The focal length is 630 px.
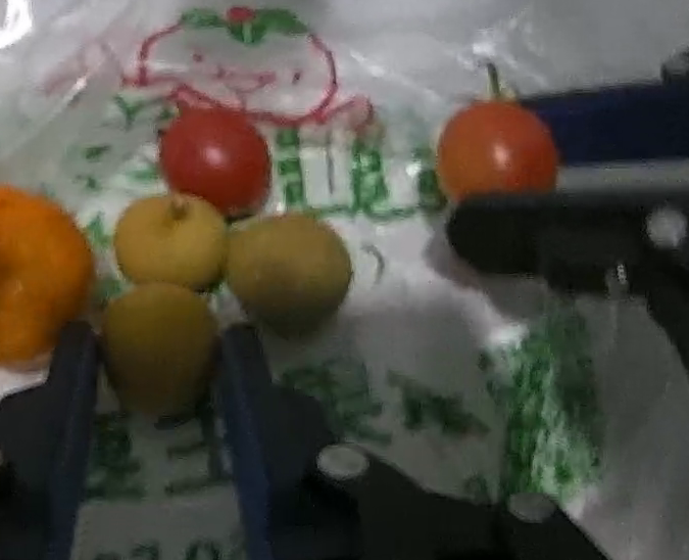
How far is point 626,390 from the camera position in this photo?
13.6cm

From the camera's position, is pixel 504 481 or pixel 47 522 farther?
pixel 504 481

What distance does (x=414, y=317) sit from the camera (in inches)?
5.68

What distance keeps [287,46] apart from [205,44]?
21 mm

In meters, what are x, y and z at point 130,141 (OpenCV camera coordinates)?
(-0.051, -0.034, 0.142)

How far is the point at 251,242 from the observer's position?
12.9 centimetres

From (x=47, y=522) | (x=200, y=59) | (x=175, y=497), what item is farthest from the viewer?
(x=200, y=59)

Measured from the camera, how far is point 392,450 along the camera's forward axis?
12.8 centimetres

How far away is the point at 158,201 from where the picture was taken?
127 mm

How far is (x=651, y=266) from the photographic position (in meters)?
0.095

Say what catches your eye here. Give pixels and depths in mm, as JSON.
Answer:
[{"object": "red tomato", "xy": [214, 160], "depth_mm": 138}]

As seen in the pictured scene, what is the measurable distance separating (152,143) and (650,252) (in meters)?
0.115

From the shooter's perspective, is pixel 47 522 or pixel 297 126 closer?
pixel 47 522

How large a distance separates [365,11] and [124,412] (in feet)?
0.368

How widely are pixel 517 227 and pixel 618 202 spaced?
22 mm

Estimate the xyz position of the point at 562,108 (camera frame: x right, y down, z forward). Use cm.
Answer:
(5.2, -3.6, 13.5)

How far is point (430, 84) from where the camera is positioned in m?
0.152

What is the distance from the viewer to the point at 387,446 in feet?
0.423
